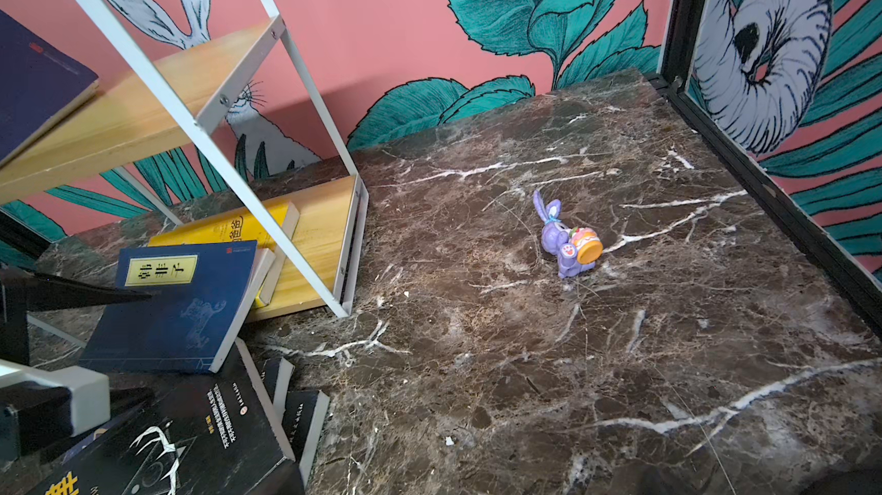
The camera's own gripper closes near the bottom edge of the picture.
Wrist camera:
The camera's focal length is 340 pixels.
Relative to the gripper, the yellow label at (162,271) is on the left.
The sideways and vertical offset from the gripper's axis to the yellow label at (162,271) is 0.326 m to the left and 0.058 m down.
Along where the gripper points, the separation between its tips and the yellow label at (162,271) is 0.270 m.
